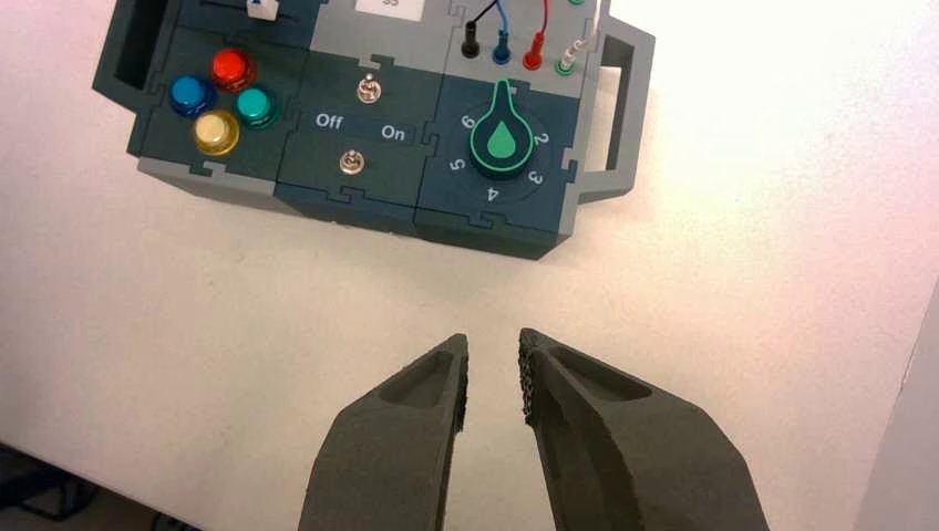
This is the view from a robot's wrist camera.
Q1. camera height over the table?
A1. 41.4 cm.

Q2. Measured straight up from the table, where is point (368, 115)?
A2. 8.9 cm.

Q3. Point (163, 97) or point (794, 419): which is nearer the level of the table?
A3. Point (794, 419).

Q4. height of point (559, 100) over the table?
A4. 8.9 cm.

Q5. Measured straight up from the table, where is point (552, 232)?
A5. 9.0 cm.

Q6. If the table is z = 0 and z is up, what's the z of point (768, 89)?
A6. 0.0 cm.

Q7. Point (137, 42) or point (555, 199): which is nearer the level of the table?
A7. Point (137, 42).

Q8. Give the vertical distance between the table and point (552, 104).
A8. 8.9 cm.

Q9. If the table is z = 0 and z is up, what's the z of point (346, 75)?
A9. 8.9 cm.

